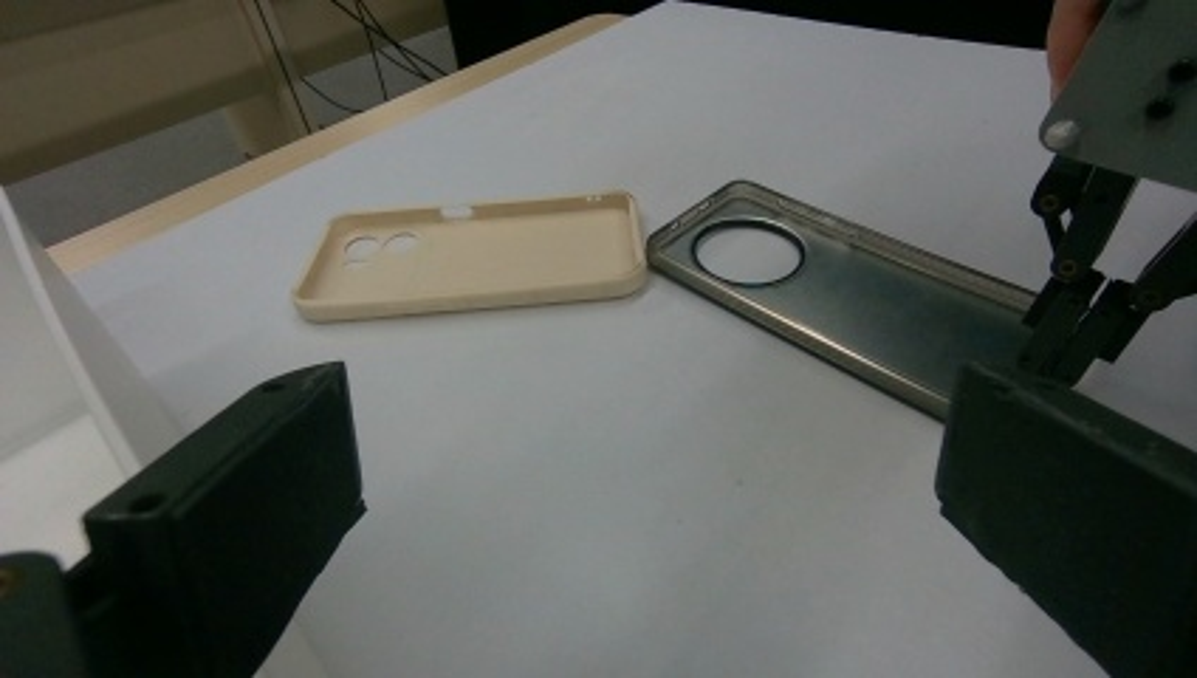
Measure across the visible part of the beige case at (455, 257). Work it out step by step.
Actual span ≈ 16.8 cm
Edges: (309, 269), (641, 243)
Span in the image = √((641 - 309)² + (269 - 243)²) = 333 px
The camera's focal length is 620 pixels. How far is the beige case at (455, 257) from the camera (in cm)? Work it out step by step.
Distance from the camera = focal length × actual span / span in the image = 620 × 16.8 / 333 = 31.3 cm
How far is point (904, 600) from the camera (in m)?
0.174
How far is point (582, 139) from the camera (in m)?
0.405
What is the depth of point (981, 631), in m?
0.166
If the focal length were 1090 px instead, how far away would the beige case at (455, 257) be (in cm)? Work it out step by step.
Distance from the camera = focal length × actual span / span in the image = 1090 × 16.8 / 333 = 55.0 cm
